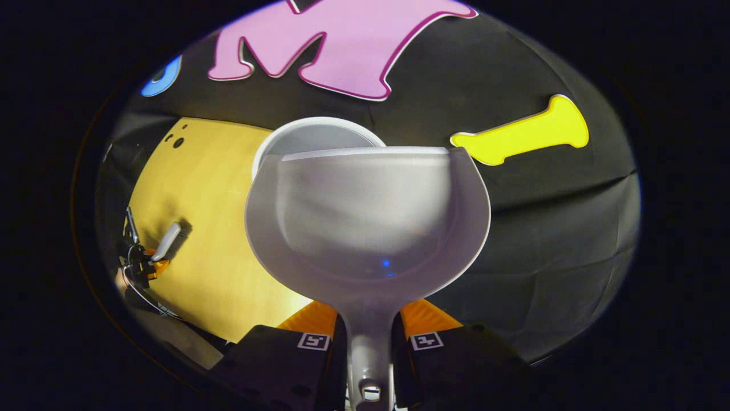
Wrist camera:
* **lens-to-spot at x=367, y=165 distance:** 167 mm
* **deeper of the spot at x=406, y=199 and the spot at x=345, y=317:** The spot at x=406, y=199
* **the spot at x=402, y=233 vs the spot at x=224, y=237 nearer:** The spot at x=402, y=233
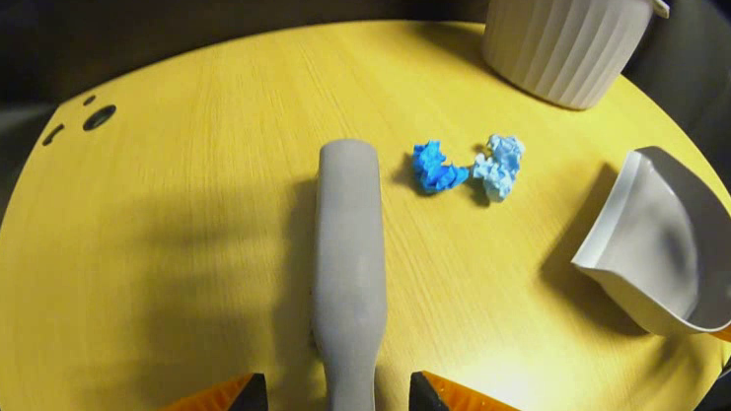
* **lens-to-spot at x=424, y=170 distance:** 215 mm
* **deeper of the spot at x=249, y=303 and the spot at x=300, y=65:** The spot at x=300, y=65
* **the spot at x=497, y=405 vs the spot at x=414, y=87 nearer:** The spot at x=497, y=405
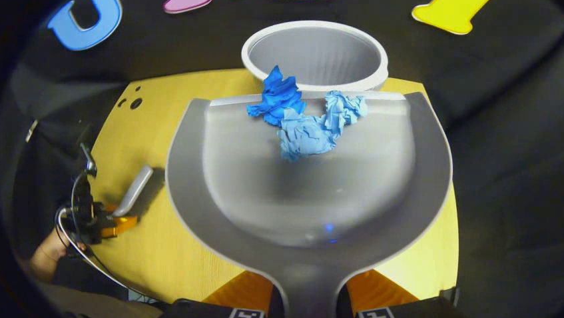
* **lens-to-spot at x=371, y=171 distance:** 150 mm
